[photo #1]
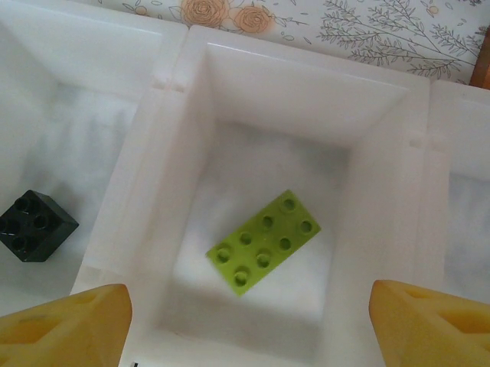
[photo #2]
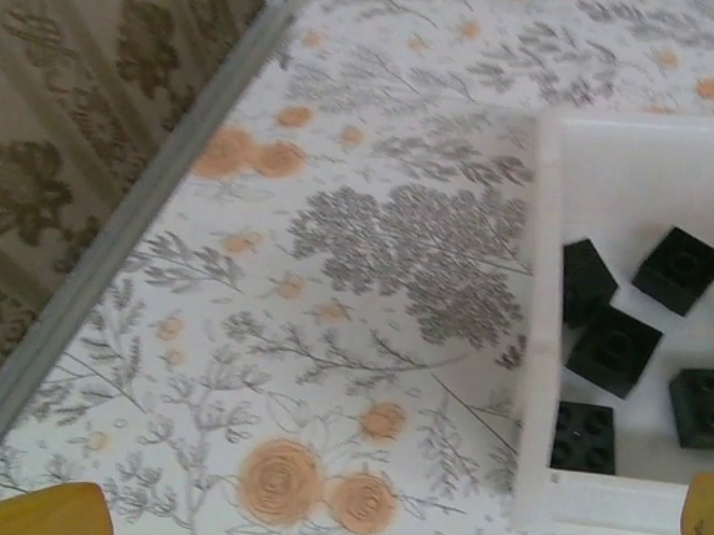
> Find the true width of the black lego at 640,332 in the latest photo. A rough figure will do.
roughly 0.03 m
